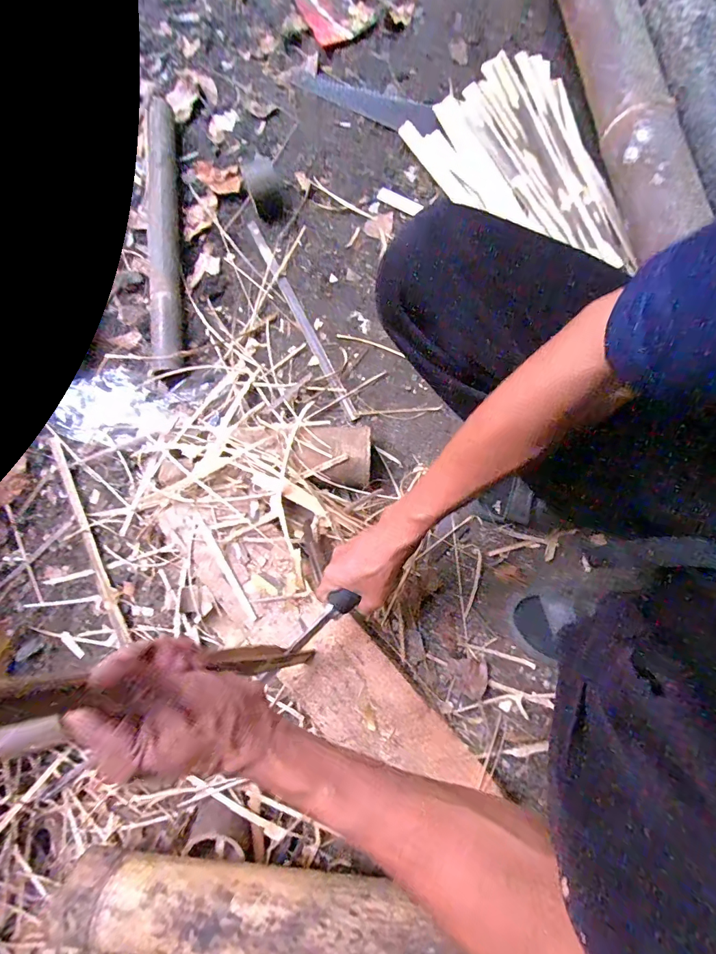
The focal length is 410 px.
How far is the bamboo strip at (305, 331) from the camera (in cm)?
64.2
